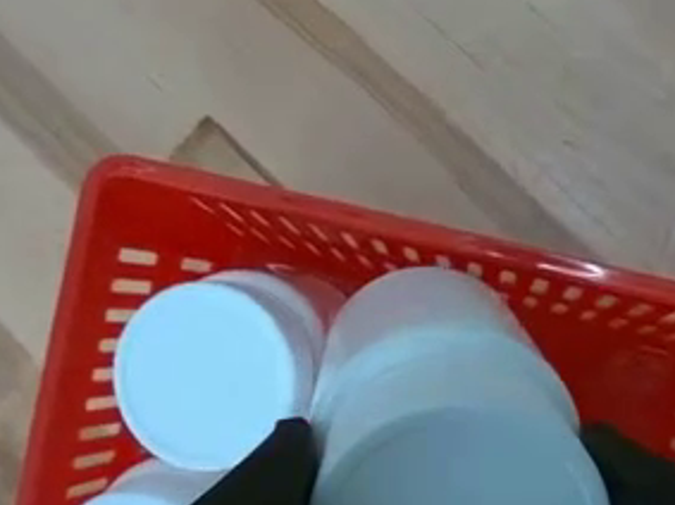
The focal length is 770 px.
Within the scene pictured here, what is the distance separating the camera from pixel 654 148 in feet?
0.65

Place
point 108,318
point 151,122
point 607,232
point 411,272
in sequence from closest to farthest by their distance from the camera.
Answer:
point 411,272 → point 108,318 → point 607,232 → point 151,122

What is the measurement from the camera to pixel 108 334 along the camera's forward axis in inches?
6.88

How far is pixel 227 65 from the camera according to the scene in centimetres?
22.2

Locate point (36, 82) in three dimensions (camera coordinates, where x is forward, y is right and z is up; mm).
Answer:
(234, -87, 49)

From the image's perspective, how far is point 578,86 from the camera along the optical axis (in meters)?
0.20

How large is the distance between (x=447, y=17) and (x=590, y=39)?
0.04m

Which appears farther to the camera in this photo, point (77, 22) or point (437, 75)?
point (77, 22)

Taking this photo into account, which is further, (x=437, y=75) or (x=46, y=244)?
(x=46, y=244)

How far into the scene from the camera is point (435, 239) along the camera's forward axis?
153mm

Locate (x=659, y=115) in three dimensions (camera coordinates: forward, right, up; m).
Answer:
(0.197, 0.083, 0.035)

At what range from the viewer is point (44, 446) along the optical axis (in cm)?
16.5

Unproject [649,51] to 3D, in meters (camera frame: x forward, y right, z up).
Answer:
(0.199, 0.080, 0.051)

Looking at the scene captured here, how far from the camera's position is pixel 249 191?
0.524 ft

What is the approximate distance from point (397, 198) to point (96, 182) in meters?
0.08

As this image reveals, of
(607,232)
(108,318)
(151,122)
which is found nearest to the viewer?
(108,318)

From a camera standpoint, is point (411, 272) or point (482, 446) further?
point (411, 272)

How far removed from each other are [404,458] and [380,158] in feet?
0.46

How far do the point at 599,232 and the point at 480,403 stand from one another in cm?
13.2

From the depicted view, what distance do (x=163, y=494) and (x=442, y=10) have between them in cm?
14.2

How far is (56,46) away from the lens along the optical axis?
9.19 inches

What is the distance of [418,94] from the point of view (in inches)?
8.29
